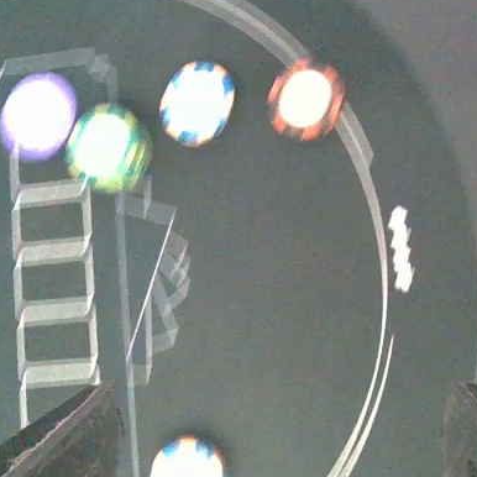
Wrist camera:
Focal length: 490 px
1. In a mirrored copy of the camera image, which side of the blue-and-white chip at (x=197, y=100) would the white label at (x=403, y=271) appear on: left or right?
left
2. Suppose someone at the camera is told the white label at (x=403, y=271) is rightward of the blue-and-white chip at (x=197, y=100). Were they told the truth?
yes
